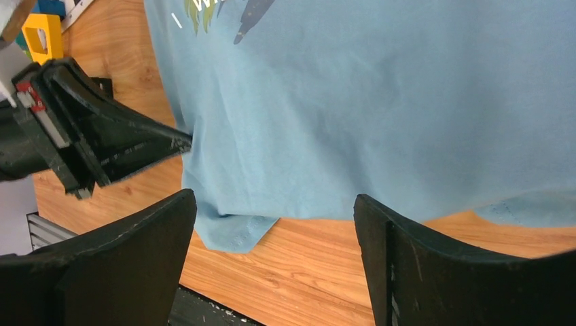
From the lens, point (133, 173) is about 26.3 centimeters away.
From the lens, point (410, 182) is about 19.2 centimeters away.
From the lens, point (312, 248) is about 27.3 centimeters away.
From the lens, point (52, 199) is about 56.4 centimeters away.
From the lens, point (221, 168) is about 26.7 centimeters away.
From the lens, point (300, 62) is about 19.6 centimeters away.
